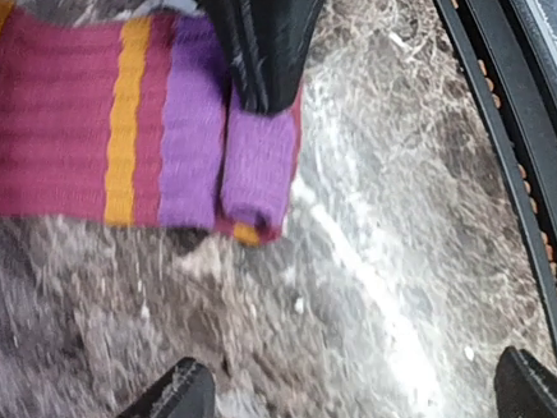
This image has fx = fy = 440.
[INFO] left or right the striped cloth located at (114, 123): left
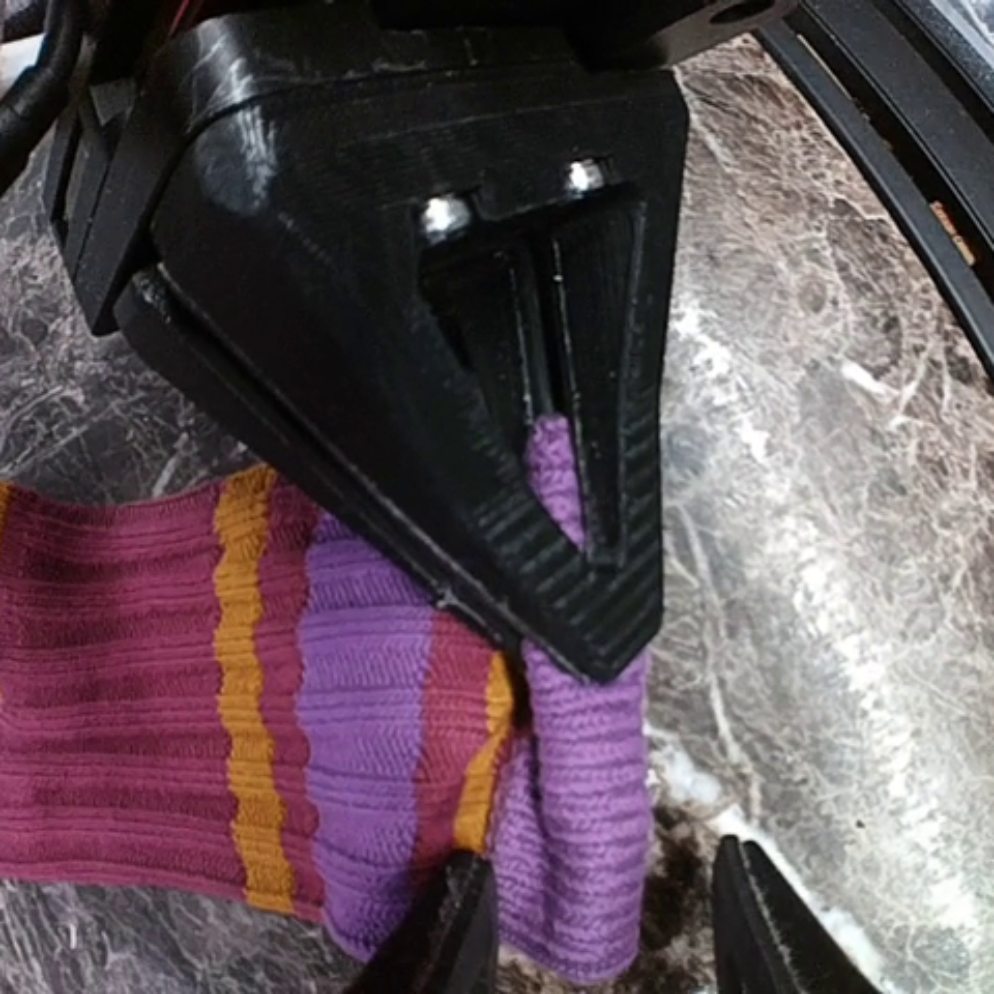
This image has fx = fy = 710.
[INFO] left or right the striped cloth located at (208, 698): left
